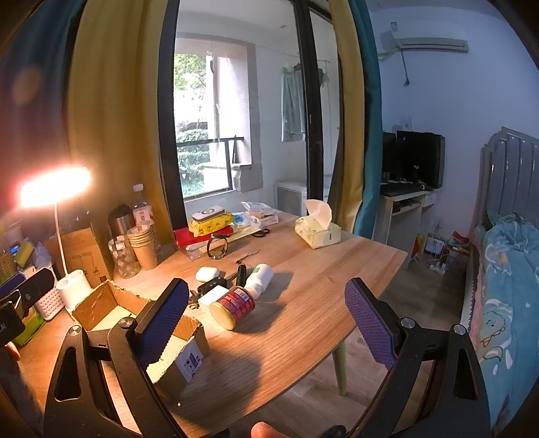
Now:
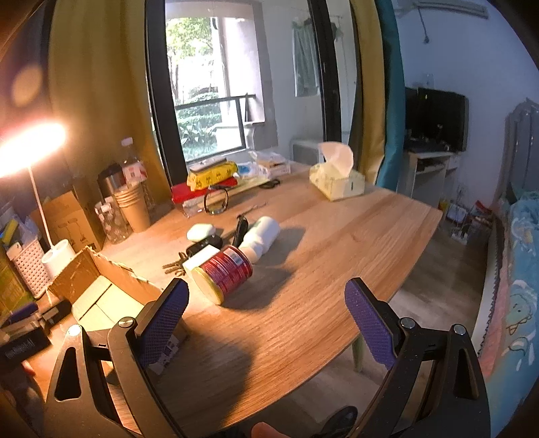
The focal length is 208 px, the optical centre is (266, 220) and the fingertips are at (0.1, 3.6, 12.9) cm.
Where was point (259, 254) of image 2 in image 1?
[259, 293]
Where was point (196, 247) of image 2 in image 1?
[206, 286]
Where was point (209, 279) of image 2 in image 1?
[225, 311]
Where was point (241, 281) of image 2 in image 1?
[247, 313]
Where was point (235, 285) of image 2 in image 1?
[243, 315]
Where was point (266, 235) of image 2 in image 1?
[264, 278]
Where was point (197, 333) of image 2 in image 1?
[215, 350]
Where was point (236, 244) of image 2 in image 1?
[240, 285]
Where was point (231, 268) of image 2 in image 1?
[240, 303]
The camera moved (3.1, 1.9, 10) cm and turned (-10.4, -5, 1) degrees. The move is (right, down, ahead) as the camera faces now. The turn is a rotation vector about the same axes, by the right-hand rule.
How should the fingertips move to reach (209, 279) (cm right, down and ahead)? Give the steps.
Same point in image 1: (225, 311)
Lens distortion: small
Without the rotation = (225, 311) rotated by (10.4, 5, -1) degrees = (247, 269)
Shift in x = 247 − 209 = 38 px
Pixels from centre = 247 − 266 = -19 px
Depth = (focal length × move right − pixels from centre × move ahead) / shift = (208 × 3.1 − (-19) × 10) / 38 = (644.8 − (-190)) / 38 = 834.8 / 38 = 22.0 cm
Right of the camera ≈ -6.4 cm
Down from the camera ≈ 6.6 cm
Offset = (right, down, depth) − fingertips = (-6.4, 6.6, 22.0) − (0.1, 3.6, 12.9) = (-6.5, 3.0, 9.1) cm
Between the fingers? no
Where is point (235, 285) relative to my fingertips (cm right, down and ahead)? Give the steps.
Same point in image 1: (243, 315)
Lens distortion: small
Without the rotation = (243, 315) rotated by (10.4, 5, -1) degrees = (263, 272)
Shift in x = 263 − 235 = 28 px
Pixels from centre = 263 − 266 = -3 px
Depth = (focal length × move right − pixels from centre × move ahead) / shift = (208 × 3.1 − (-3) × 10) / 28 = (644.8 − (-30)) / 28 = 674.8 / 28 = 24.1 cm
Right of the camera ≈ -3.8 cm
Down from the camera ≈ 7.8 cm
Offset = (right, down, depth) − fingertips = (-3.8, 7.8, 24.1) − (0.1, 3.6, 12.9) = (-3.9, 4.2, 11.2) cm
Between the fingers? no
